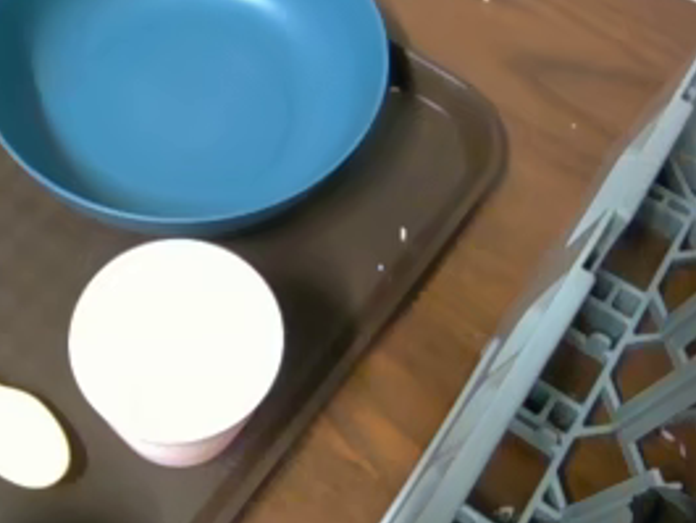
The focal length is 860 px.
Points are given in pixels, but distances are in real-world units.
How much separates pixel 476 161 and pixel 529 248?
53mm

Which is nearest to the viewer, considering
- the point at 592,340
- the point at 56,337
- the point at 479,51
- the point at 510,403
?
the point at 510,403

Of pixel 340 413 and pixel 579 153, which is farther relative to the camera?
pixel 579 153

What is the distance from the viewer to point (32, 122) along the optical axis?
0.413 m

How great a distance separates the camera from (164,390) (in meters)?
0.290

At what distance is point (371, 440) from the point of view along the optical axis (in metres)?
0.383

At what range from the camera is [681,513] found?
0.094 meters

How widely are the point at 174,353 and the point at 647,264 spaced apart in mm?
246

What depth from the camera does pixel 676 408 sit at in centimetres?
35.4

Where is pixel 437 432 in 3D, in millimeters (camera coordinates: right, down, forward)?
(37, 75, 388)

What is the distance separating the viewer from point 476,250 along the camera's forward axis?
435 mm

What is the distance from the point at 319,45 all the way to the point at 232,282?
190 millimetres

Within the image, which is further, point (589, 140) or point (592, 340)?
point (589, 140)

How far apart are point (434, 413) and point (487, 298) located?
6.5 centimetres

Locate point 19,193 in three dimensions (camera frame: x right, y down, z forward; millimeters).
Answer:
(-165, -34, 409)

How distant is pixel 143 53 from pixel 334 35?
104mm

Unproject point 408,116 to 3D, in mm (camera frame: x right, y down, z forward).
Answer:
(30, -77, 466)

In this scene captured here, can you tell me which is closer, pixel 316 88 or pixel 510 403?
pixel 510 403

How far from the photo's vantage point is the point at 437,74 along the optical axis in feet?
1.550

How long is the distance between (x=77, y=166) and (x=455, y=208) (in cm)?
19.1

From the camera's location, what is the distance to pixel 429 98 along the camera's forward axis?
0.472 m

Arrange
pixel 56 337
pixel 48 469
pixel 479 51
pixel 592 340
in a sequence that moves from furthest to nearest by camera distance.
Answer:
pixel 479 51 → pixel 592 340 → pixel 56 337 → pixel 48 469

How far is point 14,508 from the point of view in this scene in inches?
13.40
